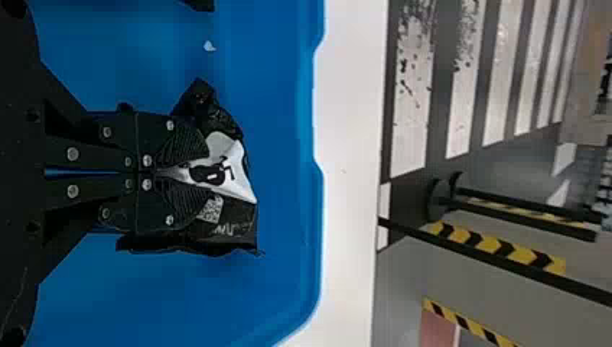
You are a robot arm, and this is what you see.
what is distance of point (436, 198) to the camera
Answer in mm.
~2230 mm
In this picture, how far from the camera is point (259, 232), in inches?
~9.5 in
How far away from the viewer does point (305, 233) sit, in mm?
~222 mm
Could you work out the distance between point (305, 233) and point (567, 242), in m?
~2.440 m
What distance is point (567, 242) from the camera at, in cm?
~196.4 cm
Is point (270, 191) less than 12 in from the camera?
Yep
